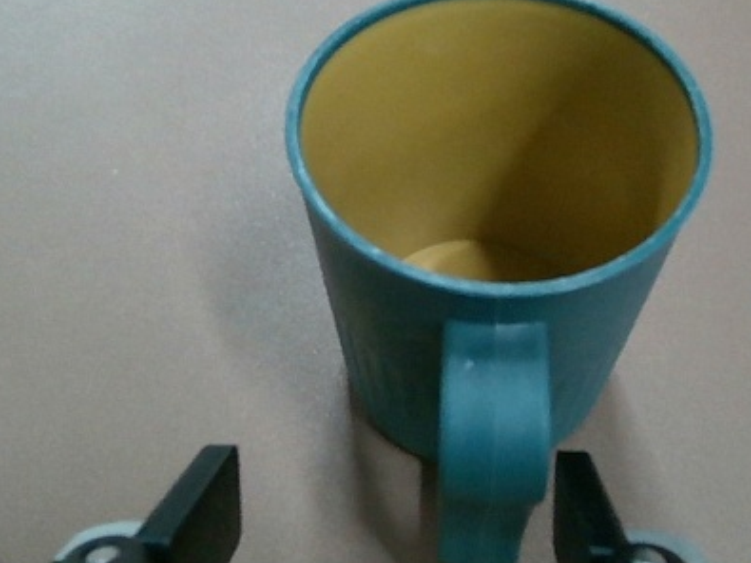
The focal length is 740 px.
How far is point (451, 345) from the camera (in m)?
0.124
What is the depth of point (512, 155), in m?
0.212
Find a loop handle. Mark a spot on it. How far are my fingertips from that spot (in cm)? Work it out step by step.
Where the fingertips would meet: pixel (396, 505), depth ≈ 16.4 cm
Loop handle: pixel (493, 434), depth ≈ 11.8 cm
Ahead = object depth - fingertip depth = 11.8 - 16.4 = -4.6 cm
Right of the fingertips ≈ 1.8 cm
Down from the fingertips ≈ -2.9 cm
Distance = √(ahead² + right² + down²) = √((-4.6)² + 1.8² + (-2.9)²) = 5.7 cm
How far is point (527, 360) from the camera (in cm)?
12.2
